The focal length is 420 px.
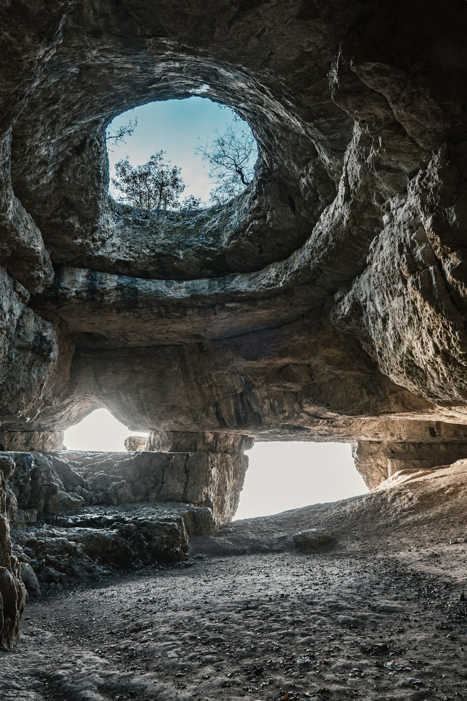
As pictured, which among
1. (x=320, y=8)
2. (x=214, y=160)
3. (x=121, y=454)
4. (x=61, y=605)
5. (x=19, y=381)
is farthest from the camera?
(x=121, y=454)

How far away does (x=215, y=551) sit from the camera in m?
10.5

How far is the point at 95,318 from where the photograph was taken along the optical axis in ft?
37.5

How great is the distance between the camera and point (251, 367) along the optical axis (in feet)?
41.5

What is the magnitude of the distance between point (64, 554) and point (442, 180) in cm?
925

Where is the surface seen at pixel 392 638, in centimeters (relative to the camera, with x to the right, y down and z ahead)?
(156, 283, 416)

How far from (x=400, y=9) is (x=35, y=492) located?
1111 cm

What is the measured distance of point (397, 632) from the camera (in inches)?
169

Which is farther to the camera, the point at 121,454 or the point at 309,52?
the point at 121,454

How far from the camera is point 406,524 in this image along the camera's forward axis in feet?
32.8

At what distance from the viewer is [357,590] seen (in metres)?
5.99

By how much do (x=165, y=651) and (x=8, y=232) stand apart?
281 inches

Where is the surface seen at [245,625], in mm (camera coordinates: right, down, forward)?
(134, 3092, 4754)

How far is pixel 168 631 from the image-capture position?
188 inches

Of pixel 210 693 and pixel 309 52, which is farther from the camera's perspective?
pixel 309 52

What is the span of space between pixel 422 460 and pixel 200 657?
42.9 ft

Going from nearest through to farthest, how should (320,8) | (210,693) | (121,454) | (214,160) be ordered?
1. (210,693)
2. (320,8)
3. (214,160)
4. (121,454)

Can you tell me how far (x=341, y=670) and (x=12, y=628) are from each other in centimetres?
356

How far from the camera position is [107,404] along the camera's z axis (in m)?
14.2

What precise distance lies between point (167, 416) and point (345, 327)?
6.59 metres

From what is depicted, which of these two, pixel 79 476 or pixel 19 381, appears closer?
pixel 19 381

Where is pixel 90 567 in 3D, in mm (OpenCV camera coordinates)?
(-2922, 4418, 8625)

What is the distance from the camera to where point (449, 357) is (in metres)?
6.57
